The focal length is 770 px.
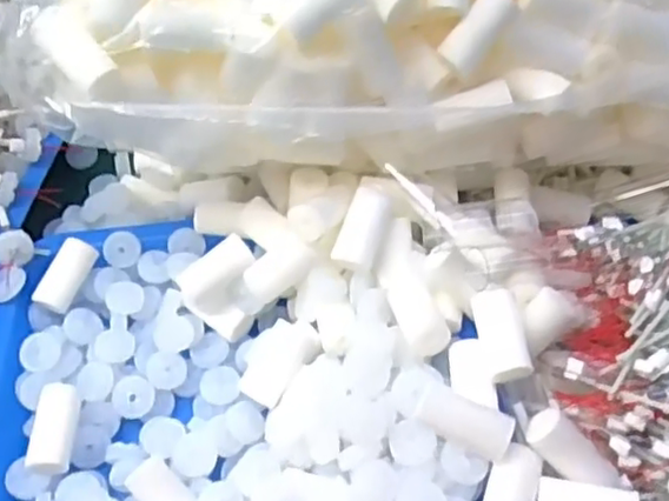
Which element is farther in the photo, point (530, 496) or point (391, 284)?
point (391, 284)

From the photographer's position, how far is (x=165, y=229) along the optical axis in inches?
17.58

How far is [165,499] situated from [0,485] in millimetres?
83

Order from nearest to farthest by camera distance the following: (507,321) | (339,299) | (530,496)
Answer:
(530,496) → (507,321) → (339,299)

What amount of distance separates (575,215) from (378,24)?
17.1cm

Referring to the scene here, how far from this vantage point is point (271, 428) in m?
0.357

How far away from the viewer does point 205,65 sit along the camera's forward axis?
0.365 metres

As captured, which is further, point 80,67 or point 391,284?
point 391,284

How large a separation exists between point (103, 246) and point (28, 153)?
0.089m

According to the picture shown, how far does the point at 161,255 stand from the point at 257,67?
147mm

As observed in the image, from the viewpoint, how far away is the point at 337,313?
0.387 metres

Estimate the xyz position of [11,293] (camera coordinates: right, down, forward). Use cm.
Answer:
(-17.7, 2.4, 42.2)

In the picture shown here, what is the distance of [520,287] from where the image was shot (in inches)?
14.44

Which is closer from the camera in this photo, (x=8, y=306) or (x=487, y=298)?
(x=487, y=298)

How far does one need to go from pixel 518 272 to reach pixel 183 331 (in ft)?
0.586

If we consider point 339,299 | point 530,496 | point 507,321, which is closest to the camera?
point 530,496

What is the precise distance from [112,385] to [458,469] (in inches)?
7.30

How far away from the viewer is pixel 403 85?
0.372 metres

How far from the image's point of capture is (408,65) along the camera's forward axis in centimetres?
37.0

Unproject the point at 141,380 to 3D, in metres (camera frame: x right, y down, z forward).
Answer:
(-0.101, 0.068, 0.402)

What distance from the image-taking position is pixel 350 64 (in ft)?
1.177

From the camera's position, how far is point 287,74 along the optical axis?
0.345 m

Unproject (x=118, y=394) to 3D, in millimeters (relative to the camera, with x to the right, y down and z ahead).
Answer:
(-111, 74, 396)
